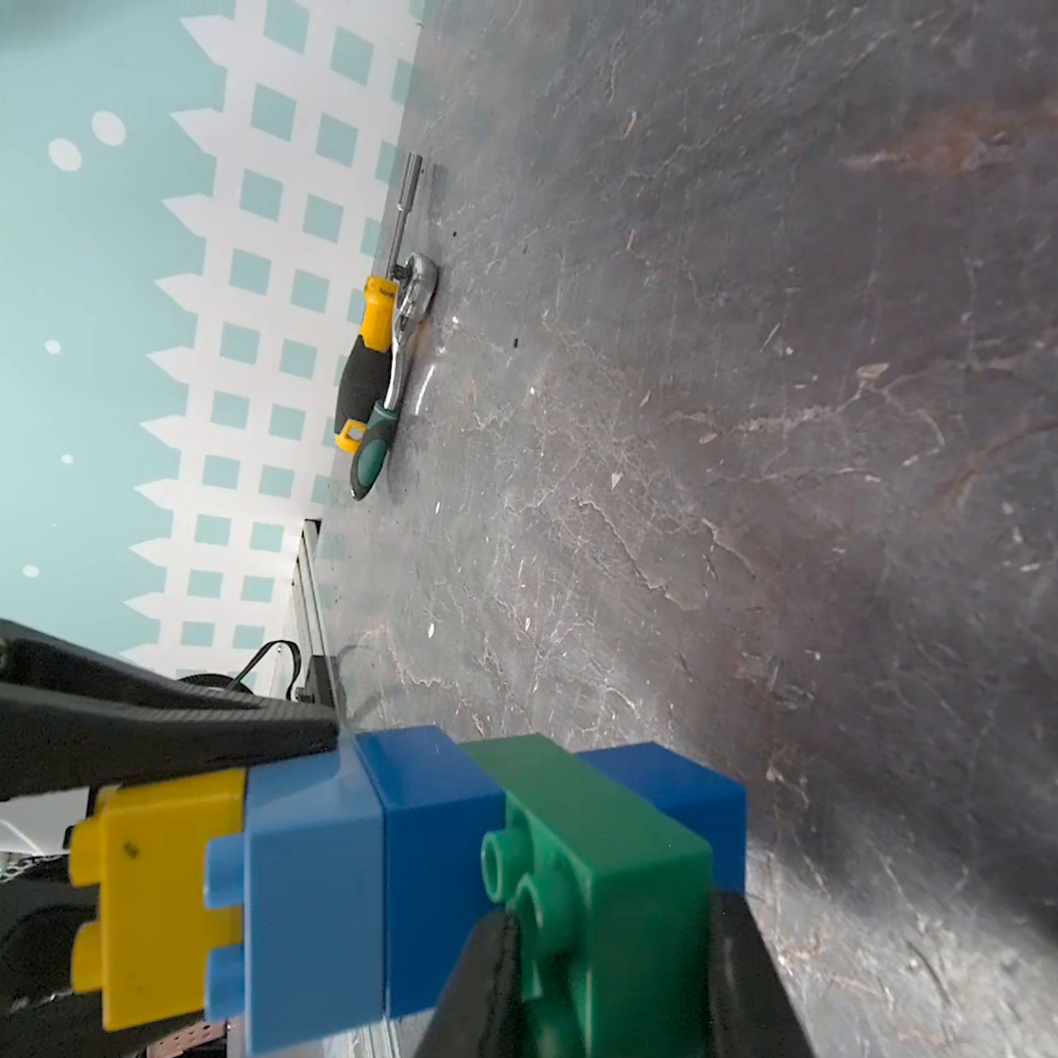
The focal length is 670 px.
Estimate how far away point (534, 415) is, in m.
0.263
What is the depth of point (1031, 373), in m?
0.107
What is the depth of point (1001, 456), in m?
0.110
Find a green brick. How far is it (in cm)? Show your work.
Position in the image: (629, 887)
Endpoints: (521, 935), (708, 907)
Apparent span = sqrt((708 - 521)^2 + (935 - 907)^2) = 189 px
Actual span: about 2.4 cm
Distance from the camera = focal length * actual span / apparent span = 670 * 2.4 / 189 = 8.5 cm
